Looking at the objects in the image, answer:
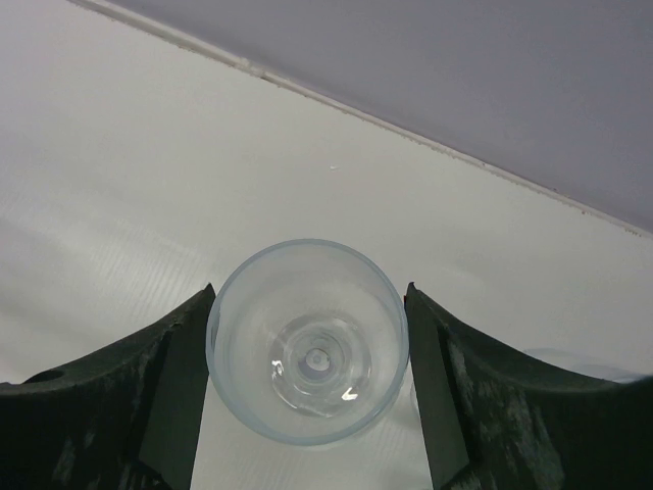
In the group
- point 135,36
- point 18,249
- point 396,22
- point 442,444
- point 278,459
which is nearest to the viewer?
point 442,444

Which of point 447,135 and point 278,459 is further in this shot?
point 447,135

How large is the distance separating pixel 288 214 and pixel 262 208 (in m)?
0.02

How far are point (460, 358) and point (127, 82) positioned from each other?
415 millimetres

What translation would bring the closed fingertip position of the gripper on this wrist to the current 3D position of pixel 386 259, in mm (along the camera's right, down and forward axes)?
(55, -9, 196)

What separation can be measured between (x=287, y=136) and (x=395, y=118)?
102 millimetres

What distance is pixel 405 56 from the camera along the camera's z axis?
302 millimetres

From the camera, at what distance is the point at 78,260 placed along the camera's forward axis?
13.38 inches

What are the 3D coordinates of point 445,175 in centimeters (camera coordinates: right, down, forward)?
(10.6, -6.6, 36.5)

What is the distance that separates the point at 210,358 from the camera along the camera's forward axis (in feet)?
0.44

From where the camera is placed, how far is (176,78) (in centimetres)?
38.5

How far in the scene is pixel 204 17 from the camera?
1.207 feet

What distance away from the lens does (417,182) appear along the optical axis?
14.27 inches

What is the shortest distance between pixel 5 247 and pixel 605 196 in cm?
52.2

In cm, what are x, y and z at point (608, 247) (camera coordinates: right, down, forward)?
(24.7, 0.0, 35.1)

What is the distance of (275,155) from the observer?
1.203 feet

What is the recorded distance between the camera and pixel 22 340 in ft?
1.06

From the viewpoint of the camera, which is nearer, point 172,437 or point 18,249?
point 172,437

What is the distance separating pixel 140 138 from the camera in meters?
0.37

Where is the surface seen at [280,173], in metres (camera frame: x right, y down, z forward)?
(-0.045, -0.067, 0.363)

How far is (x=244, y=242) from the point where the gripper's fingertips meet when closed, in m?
0.21

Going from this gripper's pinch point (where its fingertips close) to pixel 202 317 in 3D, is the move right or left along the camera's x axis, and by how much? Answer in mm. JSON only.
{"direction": "left", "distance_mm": 35}

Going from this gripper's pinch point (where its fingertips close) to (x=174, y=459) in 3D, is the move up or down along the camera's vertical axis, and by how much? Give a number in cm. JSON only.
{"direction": "down", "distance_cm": 3.6}

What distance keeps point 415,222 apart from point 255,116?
0.18 meters

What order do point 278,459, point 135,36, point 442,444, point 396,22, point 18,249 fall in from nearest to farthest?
point 442,444, point 396,22, point 278,459, point 18,249, point 135,36

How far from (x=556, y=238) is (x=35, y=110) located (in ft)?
1.62

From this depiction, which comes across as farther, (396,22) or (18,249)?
(18,249)
